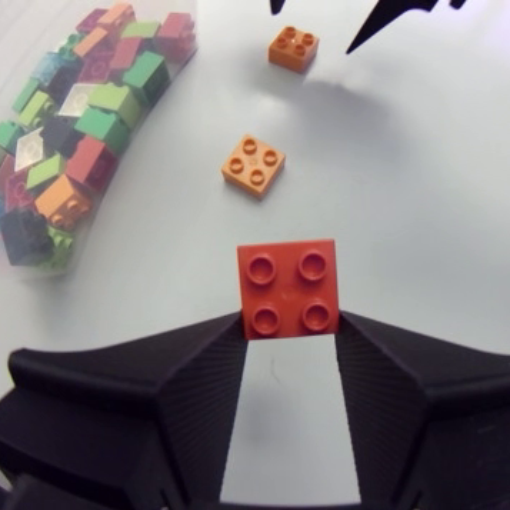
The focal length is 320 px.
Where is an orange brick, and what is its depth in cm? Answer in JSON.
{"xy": [255, 163], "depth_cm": 20.7}
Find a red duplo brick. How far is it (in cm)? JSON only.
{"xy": [286, 270], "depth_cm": 10.8}
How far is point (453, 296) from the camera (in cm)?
21.8
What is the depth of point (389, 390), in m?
0.058
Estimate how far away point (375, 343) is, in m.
0.071
